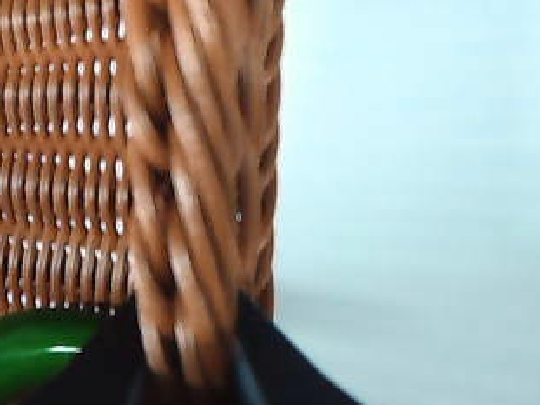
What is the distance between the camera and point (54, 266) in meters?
0.20

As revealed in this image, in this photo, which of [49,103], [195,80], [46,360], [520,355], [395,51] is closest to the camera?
[195,80]

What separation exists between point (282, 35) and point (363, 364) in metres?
0.21

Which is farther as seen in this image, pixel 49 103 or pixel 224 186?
pixel 49 103

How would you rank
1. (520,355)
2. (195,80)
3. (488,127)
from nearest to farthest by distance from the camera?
(195,80)
(520,355)
(488,127)

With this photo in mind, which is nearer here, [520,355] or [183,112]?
[183,112]

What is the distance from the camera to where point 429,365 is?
315mm

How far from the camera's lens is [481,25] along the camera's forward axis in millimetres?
357

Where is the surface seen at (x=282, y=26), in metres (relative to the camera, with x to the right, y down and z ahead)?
(0.002, -0.031, 0.138)

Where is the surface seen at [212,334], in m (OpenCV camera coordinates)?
(-0.008, 0.018, 0.106)

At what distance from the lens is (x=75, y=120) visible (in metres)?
0.20

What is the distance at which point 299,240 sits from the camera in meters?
0.36

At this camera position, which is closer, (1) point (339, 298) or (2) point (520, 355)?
(2) point (520, 355)

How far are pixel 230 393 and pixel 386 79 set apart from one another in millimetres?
277

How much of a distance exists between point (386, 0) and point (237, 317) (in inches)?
11.81

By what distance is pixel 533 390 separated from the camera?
11.65 inches

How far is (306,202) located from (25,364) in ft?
0.71

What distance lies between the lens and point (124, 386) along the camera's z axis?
94 millimetres

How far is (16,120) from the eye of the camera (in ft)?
0.68

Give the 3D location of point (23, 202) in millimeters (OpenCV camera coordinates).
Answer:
(-66, 0, 205)

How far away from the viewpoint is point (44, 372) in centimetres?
16.3

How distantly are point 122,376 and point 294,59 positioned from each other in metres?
0.32

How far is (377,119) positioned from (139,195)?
0.884 ft
